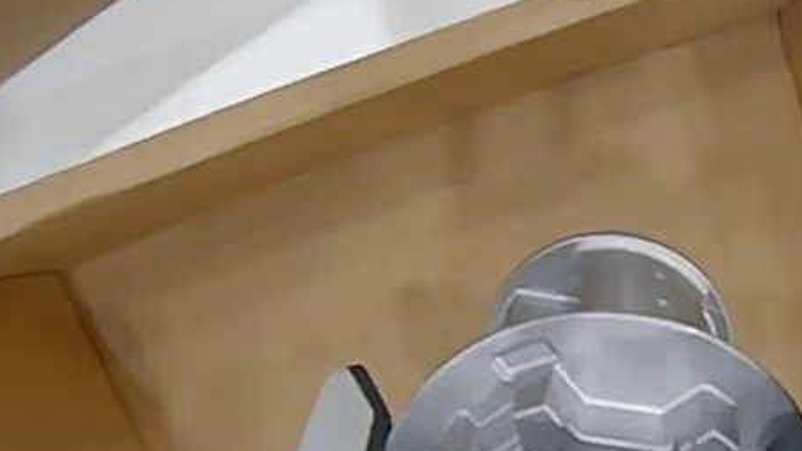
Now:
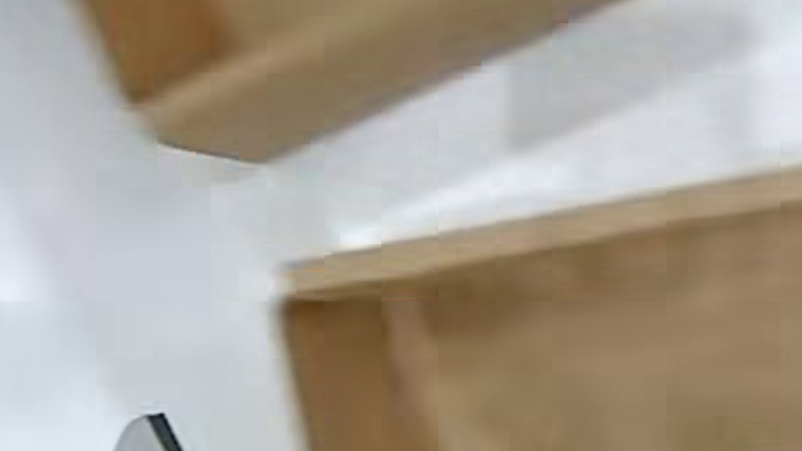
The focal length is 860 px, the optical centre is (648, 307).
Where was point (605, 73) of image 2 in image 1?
out of view
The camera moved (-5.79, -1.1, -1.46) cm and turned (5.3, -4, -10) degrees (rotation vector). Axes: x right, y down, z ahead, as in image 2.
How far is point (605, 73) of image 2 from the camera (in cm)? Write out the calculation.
In image 1: out of view, so can't triangulate
Estimated depth ≈ 23.9 cm
